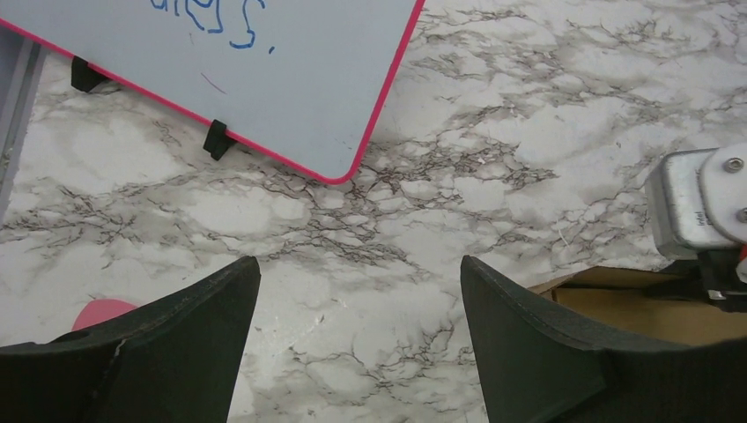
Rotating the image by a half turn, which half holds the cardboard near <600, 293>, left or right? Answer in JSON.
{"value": "left"}
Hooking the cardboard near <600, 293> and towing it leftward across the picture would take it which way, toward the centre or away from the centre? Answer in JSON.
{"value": "toward the centre"}
